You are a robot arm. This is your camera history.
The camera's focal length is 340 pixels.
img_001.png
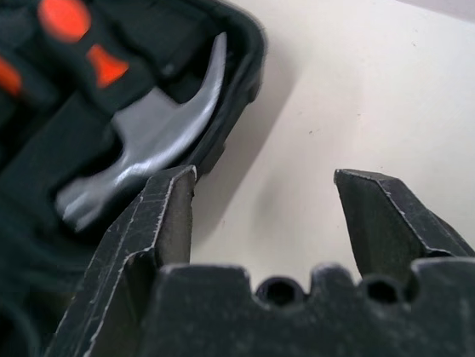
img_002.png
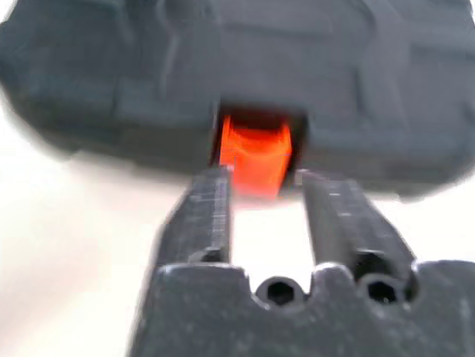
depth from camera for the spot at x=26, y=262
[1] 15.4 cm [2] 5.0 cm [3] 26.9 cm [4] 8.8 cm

1

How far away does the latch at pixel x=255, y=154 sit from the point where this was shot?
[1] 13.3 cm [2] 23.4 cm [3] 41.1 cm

1

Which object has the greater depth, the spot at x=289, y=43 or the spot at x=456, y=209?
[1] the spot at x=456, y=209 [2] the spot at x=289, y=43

1

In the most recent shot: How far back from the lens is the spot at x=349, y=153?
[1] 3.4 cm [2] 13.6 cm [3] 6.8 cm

2

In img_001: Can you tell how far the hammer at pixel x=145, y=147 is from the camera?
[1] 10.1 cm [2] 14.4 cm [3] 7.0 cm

2

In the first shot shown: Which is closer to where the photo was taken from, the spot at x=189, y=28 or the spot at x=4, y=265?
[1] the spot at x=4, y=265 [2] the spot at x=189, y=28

1

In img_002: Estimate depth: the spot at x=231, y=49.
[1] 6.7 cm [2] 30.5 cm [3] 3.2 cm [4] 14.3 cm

4

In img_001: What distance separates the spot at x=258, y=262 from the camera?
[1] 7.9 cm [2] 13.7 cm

2

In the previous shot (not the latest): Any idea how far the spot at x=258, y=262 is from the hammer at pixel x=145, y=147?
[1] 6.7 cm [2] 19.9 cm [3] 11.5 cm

1

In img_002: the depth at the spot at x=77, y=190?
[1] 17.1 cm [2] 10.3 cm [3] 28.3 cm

1

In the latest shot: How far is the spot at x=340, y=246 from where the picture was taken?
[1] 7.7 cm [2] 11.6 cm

1

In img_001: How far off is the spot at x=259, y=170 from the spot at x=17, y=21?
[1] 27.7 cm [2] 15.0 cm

2

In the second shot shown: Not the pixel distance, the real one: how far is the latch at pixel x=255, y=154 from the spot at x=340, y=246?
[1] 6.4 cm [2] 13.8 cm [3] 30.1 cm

1

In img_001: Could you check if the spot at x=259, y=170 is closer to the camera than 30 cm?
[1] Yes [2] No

1

